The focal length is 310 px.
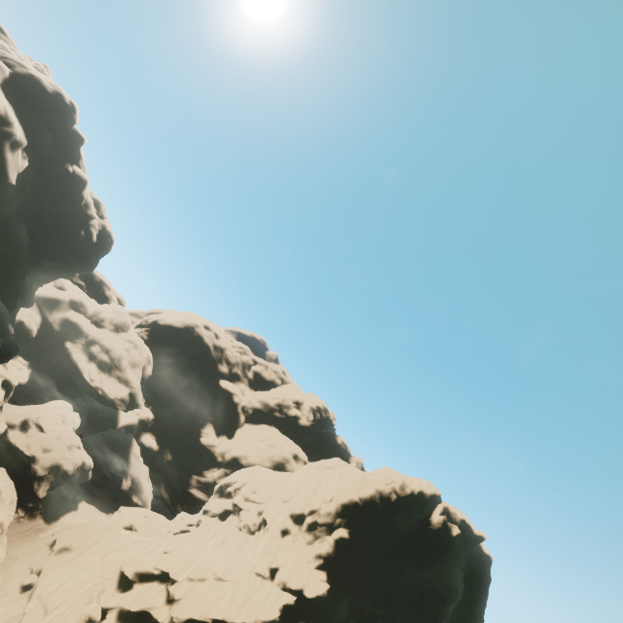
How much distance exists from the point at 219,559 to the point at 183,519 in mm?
35271

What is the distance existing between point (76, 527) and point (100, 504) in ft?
70.5

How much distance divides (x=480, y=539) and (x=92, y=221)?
8550 cm

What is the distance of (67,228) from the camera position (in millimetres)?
53219

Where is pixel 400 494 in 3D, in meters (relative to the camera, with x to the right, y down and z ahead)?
(12.33, 25.40, 43.12)

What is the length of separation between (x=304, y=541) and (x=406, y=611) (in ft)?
51.0

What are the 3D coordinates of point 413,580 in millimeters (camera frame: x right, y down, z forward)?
(13093, 34644, 40094)

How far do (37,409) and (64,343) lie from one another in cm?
2565

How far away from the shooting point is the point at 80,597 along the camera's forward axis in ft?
106

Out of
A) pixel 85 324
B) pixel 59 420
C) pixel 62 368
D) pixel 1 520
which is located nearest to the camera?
pixel 1 520

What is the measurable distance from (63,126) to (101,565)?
62.7 metres

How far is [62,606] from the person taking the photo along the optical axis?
3088cm

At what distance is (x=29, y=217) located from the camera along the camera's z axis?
155 ft

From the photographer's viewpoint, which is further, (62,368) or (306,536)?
(62,368)

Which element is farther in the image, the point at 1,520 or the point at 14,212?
the point at 14,212

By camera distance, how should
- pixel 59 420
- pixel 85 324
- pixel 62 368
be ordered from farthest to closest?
pixel 85 324 → pixel 62 368 → pixel 59 420

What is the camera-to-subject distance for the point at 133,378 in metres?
75.6

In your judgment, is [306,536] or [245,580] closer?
[245,580]

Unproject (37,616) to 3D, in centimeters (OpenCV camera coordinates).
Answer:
(-2629, 2928, 2989)

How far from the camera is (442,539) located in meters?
40.7

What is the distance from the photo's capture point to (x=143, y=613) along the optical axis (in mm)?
31453

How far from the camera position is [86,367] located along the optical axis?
6900 cm

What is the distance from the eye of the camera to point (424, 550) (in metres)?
39.4
